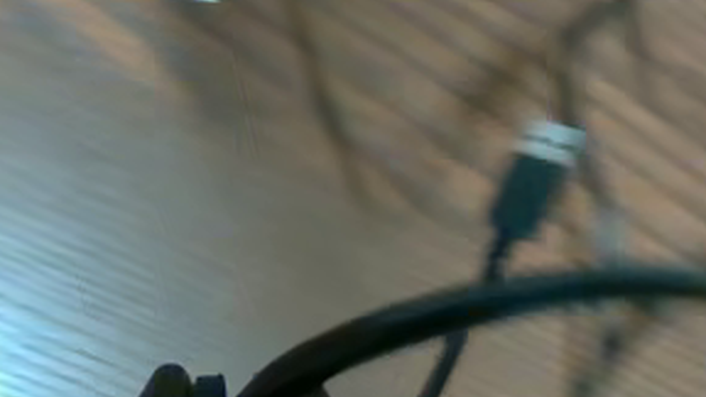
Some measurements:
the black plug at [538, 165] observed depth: 10.3 in
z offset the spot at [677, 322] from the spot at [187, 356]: 1.7 in
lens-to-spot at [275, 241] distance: 9.5 in
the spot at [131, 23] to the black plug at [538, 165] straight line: 5.3 in
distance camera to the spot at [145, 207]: 9.0 in
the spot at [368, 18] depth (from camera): 9.5 in
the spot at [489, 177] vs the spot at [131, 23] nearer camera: The spot at [131, 23]
